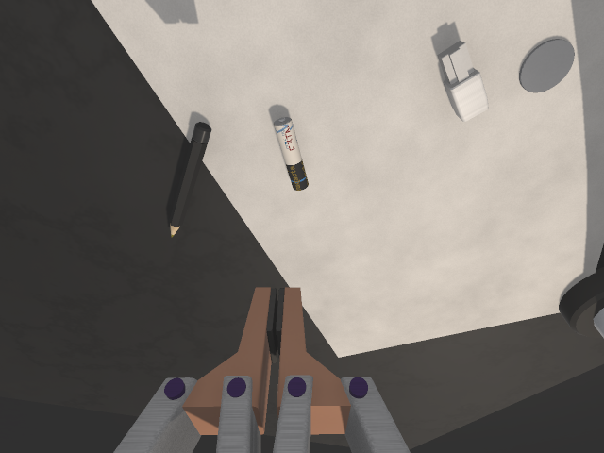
The distance between the lens and the spot at pixel 486,64 is 6.3 inches.
Measured point to point, the battery @ 291,153 and the coin @ 546,65 are 5.5 inches apart.
The spot at pixel 565,338 sits 13.1 inches from the camera.
Straight-line distance, the plug @ 462,82 to the spot at pixel 498,310: 9.3 inches.
Of the two, the battery @ 291,153 and the plug @ 462,82, the farther is the battery.
The 3D distance between the spot at pixel 427,72 and the spot at pixel 280,70 comes to 3.0 inches.
